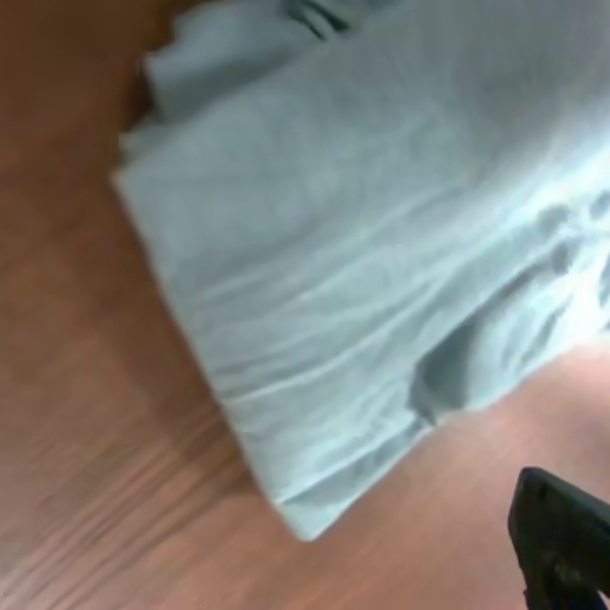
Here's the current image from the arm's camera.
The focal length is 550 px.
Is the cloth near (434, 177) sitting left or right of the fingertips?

Right.

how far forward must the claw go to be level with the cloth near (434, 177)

About 7.2 centimetres.

